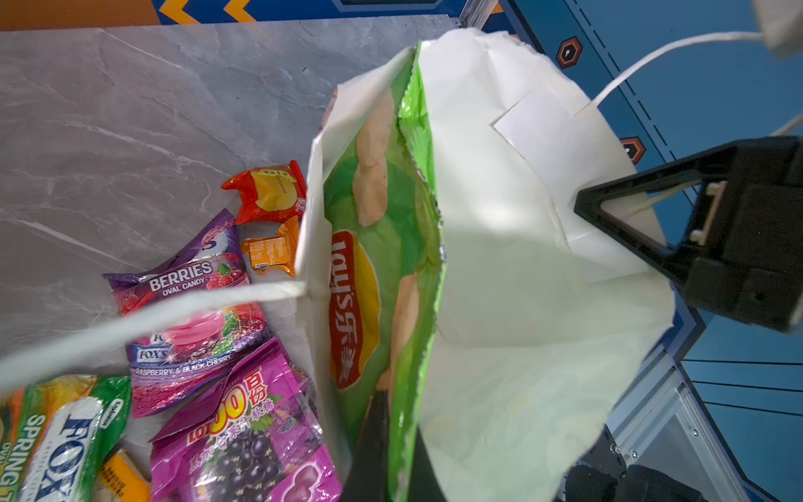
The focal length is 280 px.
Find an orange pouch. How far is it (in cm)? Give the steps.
Position in the image: (272, 187)
Opposite edges: (259, 168), (272, 221)
Span in the image = √((272 − 259)² + (221 − 168)²) = 55 px
Real span ≈ 6.3 cm
Distance from the camera = focal length × real span ÷ span in the image = 280 × 6.3 ÷ 55 = 32.1 cm
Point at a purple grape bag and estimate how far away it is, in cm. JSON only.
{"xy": [241, 446], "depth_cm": 24.8}
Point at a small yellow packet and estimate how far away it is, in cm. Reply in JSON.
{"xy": [272, 253], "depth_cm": 34.4}
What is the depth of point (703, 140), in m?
0.398
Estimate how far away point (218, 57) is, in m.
0.408
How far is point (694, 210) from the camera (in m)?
0.138
